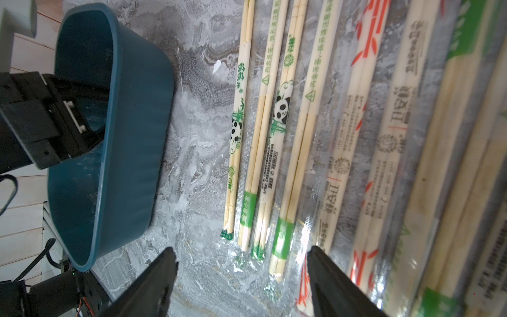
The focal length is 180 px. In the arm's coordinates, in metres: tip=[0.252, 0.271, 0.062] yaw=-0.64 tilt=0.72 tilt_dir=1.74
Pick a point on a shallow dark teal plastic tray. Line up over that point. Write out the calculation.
Shallow dark teal plastic tray: at (103, 185)
Where the gripper would land: (277, 228)
Offset right in the image ≈ -0.131 m
Offset up in the image ≈ 0.027 m
Image right, in the arm's axes = (cos(yaw), sin(yaw)) = (cos(-0.64), sin(-0.64)) = (0.802, -0.597)
Image up, in the arm's axes = (-sin(yaw), cos(yaw)) = (0.597, 0.802)
Move = offset right × image right + offset up × image up = -0.131 × (0.802, -0.597) + 0.027 × (0.597, 0.802) = (-0.089, 0.100) m
New position = tip + move = (0.252, 0.271) + (-0.089, 0.100) = (0.163, 0.371) m
Length of the move = √((-0.089)² + 0.100²) = 0.134 m
Lined up before the move (within 0.02 m)? 0.134 ≥ 0.02, so no
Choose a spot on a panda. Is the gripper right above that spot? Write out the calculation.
Panda: at (236, 124)
Where the gripper would land: (277, 228)
Offset right in the image ≈ -0.037 m
Offset up in the image ≈ 0.076 m
Image right, in the arm's axes = (cos(yaw), sin(yaw)) = (cos(-0.64), sin(-0.64)) = (0.802, -0.597)
Image up, in the arm's axes = (-sin(yaw), cos(yaw)) = (0.597, 0.802)
Move = offset right × image right + offset up × image up = -0.037 × (0.802, -0.597) + 0.076 × (0.597, 0.802) = (0.016, 0.083) m
New position = tip + move = (0.252, 0.271) + (0.016, 0.083) = (0.268, 0.354) m
Length of the move = √(0.016² + 0.083²) = 0.085 m
Lined up (within 0.02 m)? 0.085 ≥ 0.02, so no
